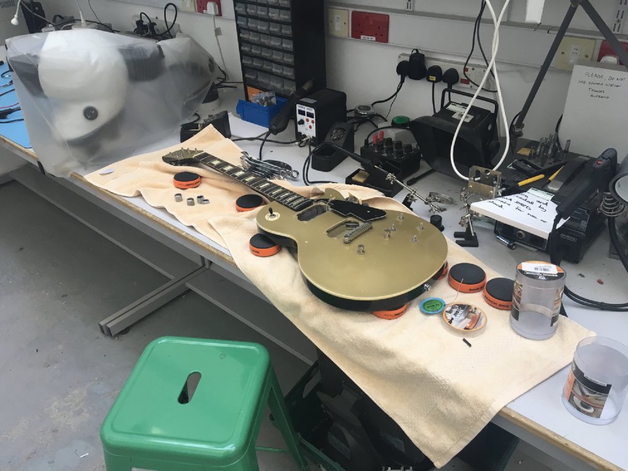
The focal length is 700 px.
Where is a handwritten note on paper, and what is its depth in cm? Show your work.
Position in the image: (522, 211)
Opposite edges: (471, 204), (564, 221)
Span in pixels = sqrt((564 - 471)^2 + (221 - 204)^2) = 95 px
Physical span ≈ 21.5 cm
Distance from the camera = focal length * physical span / span in pixels = 700 * 21.5 / 95 = 158.4 cm
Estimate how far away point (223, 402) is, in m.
1.647
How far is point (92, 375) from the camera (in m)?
2.400
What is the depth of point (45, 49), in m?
1.991
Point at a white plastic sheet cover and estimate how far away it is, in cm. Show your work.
Position in the image: (104, 93)
Opposite edges: (21, 104), (215, 78)
Span in pixels = sqrt((215 - 21)^2 + (104 - 78)^2) = 196 px
Physical span ≈ 59.1 cm
Distance from the camera = focal length * physical span / span in pixels = 700 * 59.1 / 196 = 211.1 cm
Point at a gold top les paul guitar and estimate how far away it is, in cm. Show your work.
Position in the image: (343, 242)
Opposite edges: (165, 157), (426, 280)
Span in pixels = sqrt((426 - 165)^2 + (280 - 157)^2) = 289 px
Physical span ≈ 65.3 cm
Distance from the camera = focal length * physical span / span in pixels = 700 * 65.3 / 289 = 158.2 cm
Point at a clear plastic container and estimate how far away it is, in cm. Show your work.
Position in the image: (537, 299)
Opposite edges: (532, 339), (541, 262)
Span in pixels = sqrt((541 - 532)^2 + (339 - 262)^2) = 78 px
Physical span ≈ 15.5 cm
Distance from the camera = focal length * physical span / span in pixels = 700 * 15.5 / 78 = 139.1 cm
